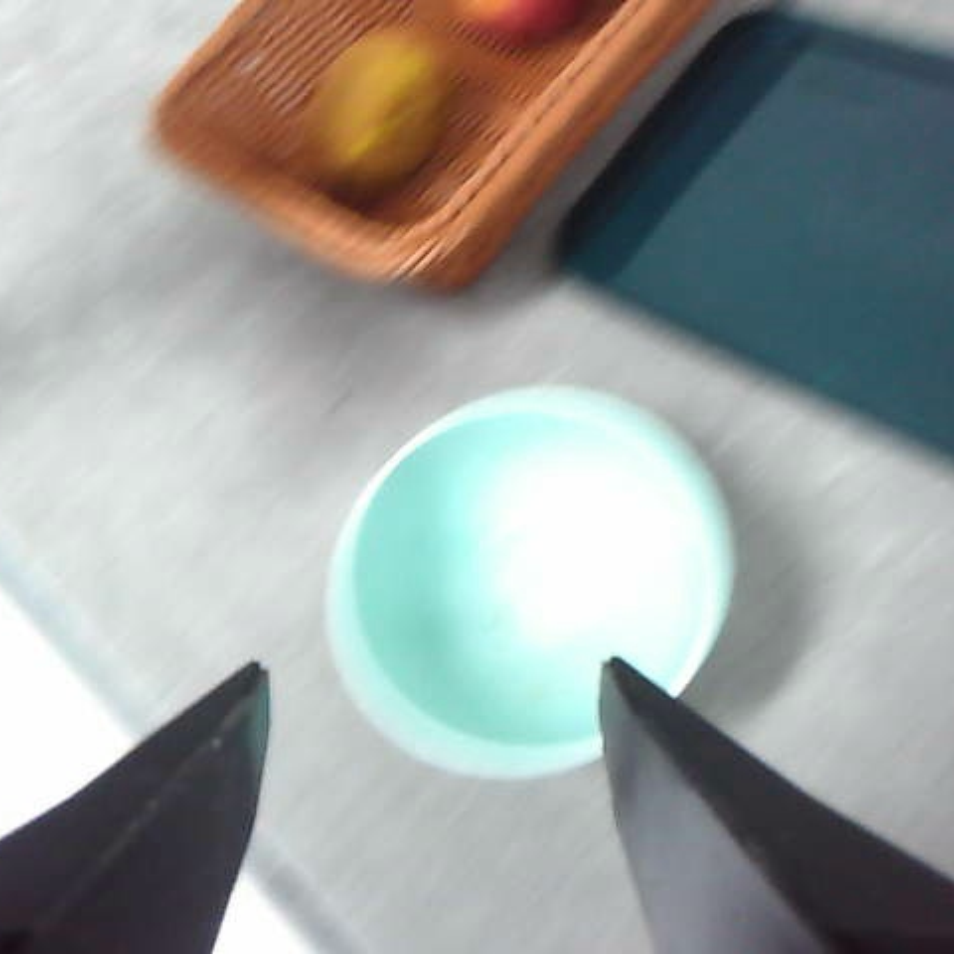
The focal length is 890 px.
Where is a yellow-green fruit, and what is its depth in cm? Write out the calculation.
Position in the image: (372, 104)
Opposite edges: (314, 94), (441, 126)
Size in pixels = √((441 − 314)² + (126 − 94)²) = 131 px
Real size ≈ 5.7 cm
Distance = focal length × real size ÷ size in pixels = 890 × 5.7 ÷ 131 = 38.7 cm
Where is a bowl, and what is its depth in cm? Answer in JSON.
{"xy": [531, 577], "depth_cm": 32.7}
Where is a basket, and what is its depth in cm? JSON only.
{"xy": [456, 199], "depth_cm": 33.2}
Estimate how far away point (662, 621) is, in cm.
30.4
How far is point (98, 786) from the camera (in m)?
0.089
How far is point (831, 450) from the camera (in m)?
0.310
